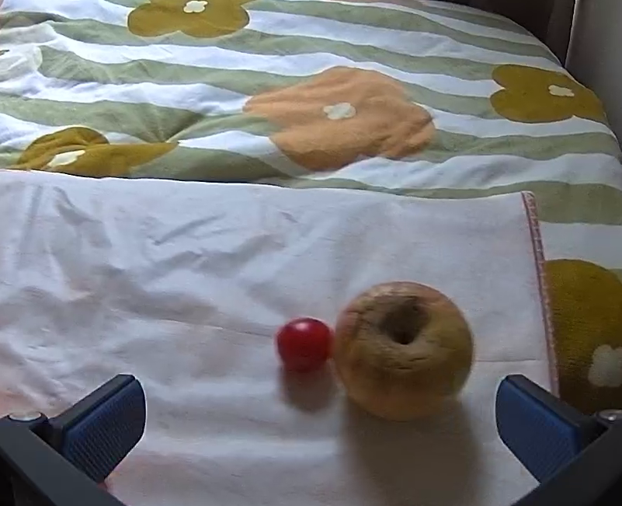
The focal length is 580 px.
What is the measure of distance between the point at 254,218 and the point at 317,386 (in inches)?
5.74

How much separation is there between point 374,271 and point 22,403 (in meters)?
0.235

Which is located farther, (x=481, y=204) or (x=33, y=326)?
(x=481, y=204)

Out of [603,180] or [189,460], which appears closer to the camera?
[189,460]

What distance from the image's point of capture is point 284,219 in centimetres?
41.4

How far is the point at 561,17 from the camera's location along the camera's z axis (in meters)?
1.265

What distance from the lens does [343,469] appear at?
10.93 inches

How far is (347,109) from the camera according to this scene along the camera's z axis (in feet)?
2.829

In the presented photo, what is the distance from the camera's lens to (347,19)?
1.092 meters

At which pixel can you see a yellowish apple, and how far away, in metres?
(404, 350), 0.270 metres

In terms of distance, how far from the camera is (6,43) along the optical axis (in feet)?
3.336

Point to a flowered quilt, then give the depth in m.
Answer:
(193, 78), 0.925 m

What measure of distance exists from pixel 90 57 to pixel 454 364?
3.093ft

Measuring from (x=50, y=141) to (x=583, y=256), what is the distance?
0.744 metres

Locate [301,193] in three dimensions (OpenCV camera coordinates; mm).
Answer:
(-7, -45, 445)

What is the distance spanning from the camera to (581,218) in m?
0.663

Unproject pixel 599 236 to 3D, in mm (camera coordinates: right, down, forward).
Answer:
(347, -19, 638)

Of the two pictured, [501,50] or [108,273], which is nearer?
[108,273]

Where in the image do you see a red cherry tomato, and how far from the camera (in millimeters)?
[304,344], 311 millimeters

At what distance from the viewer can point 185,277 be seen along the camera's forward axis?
0.365 m
